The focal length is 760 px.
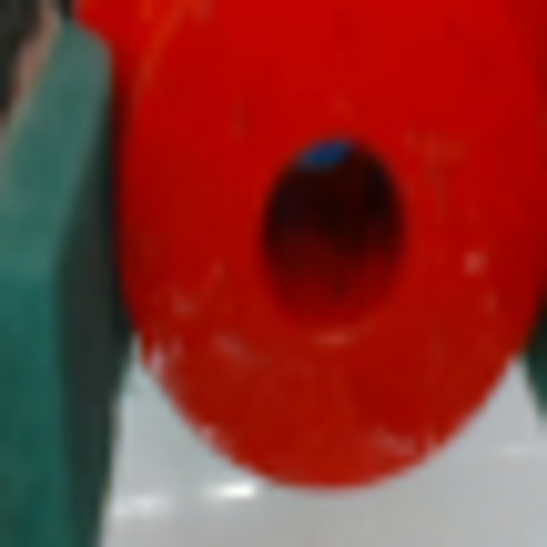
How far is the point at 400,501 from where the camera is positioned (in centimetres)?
35.0

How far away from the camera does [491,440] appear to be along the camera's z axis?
13.58 inches

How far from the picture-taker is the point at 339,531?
1.167ft

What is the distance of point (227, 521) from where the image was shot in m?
0.355

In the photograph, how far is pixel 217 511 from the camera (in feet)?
1.160

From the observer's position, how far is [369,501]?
0.350 metres

